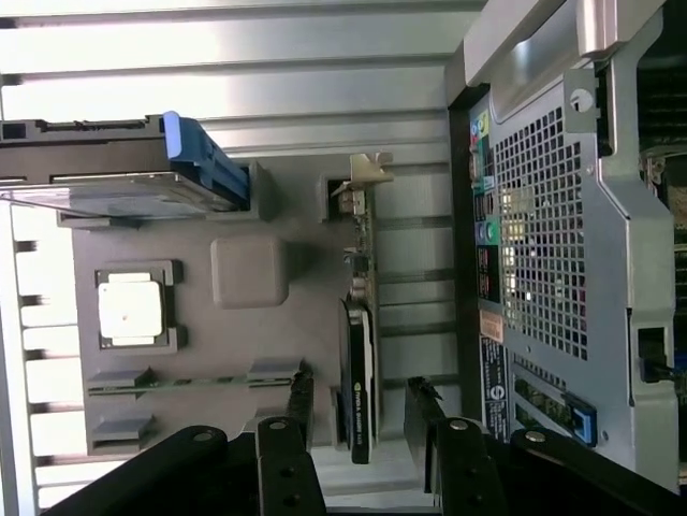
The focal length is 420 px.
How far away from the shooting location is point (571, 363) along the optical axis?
189 millimetres

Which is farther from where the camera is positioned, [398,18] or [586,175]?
[398,18]

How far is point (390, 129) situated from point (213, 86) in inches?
5.26

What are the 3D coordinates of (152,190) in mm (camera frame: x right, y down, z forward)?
(-81, -31, 180)

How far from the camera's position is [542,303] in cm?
21.5

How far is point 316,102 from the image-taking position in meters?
0.310

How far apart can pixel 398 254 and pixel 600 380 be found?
0.552ft

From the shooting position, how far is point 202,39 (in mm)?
307

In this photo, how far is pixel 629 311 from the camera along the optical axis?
5.94 inches

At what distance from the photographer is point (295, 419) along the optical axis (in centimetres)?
10.7

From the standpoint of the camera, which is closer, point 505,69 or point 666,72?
point 505,69

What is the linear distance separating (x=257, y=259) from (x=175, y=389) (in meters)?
0.162

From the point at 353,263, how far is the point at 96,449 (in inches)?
8.56

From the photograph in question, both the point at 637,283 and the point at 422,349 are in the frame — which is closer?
the point at 637,283

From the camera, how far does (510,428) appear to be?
30.2cm

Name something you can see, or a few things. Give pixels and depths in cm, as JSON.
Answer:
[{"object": "gpu", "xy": [360, 364], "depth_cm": 23.5}]

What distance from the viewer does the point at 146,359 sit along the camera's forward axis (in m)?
0.304

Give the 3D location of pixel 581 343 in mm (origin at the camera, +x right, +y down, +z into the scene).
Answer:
(103, 35, 180)
